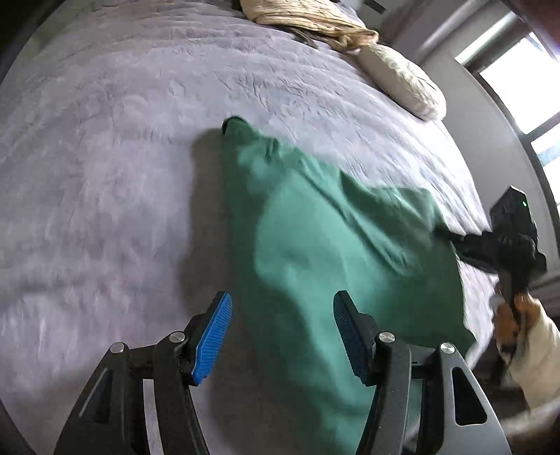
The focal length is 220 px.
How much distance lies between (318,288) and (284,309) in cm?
3.8

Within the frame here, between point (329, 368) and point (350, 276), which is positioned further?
point (350, 276)

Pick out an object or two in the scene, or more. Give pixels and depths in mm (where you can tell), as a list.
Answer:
- beige crumpled cloth [308,17]
- large green garment [315,252]: 203 mm
- window [525,87]
- cream pillow [402,81]: 449 mm
- lilac bedspread [104,174]: 186 mm

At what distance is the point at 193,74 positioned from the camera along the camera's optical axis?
0.285 meters

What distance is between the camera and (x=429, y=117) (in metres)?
0.500

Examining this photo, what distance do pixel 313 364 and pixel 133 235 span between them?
0.683ft

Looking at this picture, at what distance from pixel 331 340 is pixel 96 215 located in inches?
10.66

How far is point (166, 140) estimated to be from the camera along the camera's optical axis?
0.227 meters

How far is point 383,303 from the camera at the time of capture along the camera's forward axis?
0.233 metres

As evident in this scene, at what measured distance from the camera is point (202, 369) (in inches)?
2.66

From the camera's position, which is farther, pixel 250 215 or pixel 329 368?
pixel 250 215

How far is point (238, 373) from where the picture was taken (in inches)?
6.90

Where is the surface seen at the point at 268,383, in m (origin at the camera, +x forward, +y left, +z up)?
(0.176, 0.012, -0.142)

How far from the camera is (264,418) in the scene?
164 mm

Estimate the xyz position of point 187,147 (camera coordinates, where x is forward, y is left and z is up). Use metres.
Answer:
(0.237, 0.117, 0.113)

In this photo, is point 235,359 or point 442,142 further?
point 442,142

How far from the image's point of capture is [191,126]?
0.249 m
